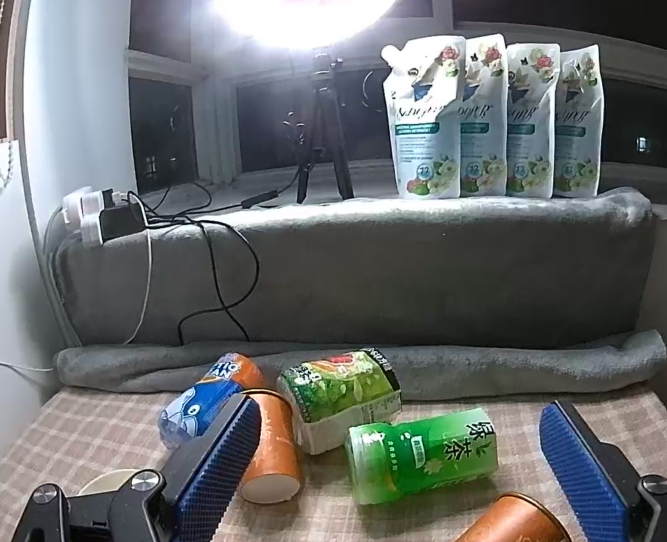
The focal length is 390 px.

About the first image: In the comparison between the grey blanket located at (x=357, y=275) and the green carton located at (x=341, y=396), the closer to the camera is the green carton.
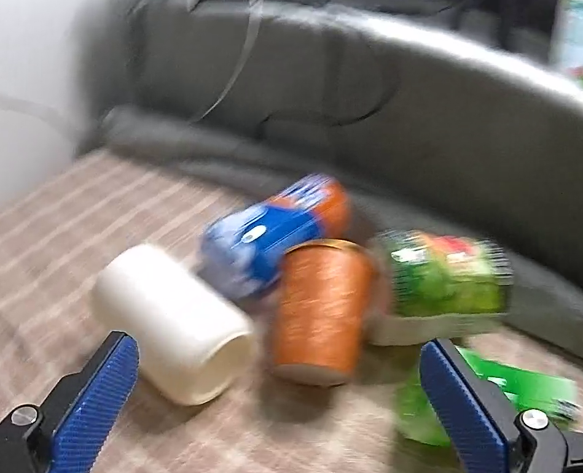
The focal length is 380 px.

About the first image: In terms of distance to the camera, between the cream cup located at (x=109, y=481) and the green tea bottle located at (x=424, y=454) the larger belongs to the cream cup.
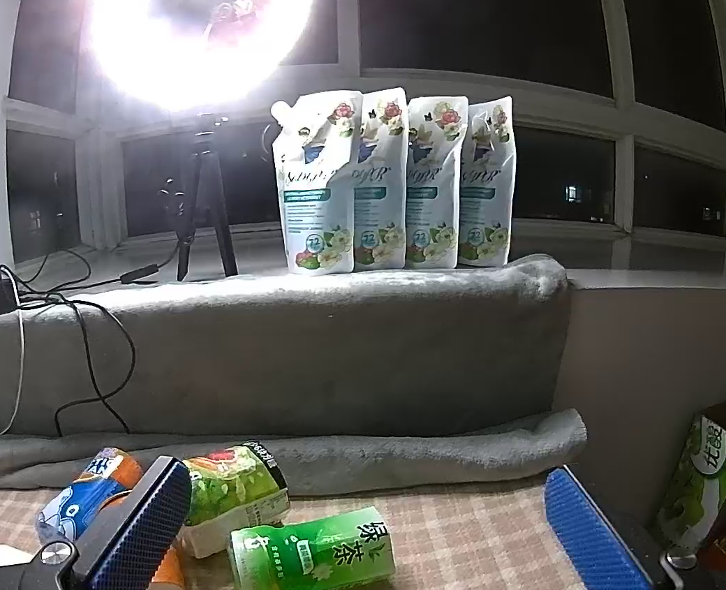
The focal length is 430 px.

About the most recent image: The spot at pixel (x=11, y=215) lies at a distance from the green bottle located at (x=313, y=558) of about 94.9 cm.
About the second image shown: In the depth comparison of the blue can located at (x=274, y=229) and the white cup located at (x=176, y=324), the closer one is the white cup.
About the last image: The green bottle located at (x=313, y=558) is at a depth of 25.5 cm.
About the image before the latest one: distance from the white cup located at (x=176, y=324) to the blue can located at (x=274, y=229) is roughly 11.6 cm
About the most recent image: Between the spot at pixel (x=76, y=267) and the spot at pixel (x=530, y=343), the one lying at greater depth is the spot at pixel (x=76, y=267).
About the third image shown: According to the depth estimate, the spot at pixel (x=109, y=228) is 106.8 cm from the camera.
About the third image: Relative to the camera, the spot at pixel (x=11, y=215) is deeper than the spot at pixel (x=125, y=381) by 31.7 cm.
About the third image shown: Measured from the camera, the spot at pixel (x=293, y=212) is 51.7 cm away.
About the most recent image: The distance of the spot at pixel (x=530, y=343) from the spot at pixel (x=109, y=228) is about 112.7 cm.
